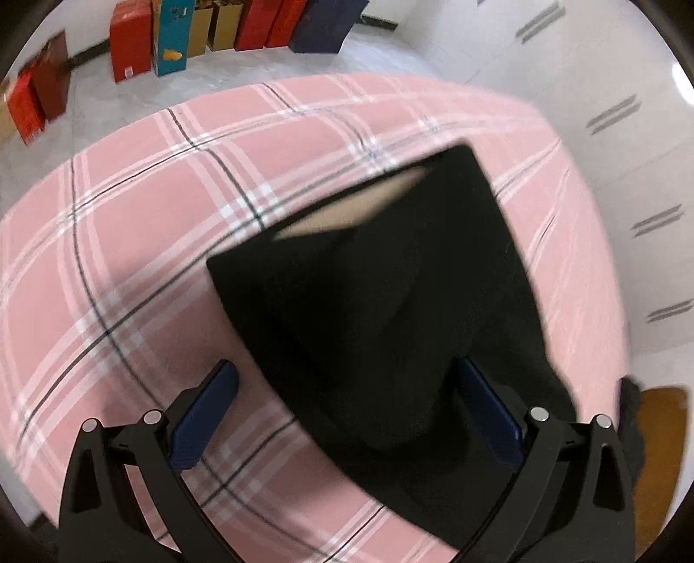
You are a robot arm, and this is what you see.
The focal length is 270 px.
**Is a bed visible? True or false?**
true

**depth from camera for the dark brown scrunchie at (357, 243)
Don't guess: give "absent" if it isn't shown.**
absent

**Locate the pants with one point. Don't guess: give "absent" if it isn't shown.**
(391, 312)

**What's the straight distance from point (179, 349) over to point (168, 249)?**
around 4.0 cm

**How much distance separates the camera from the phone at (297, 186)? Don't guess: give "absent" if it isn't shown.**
absent

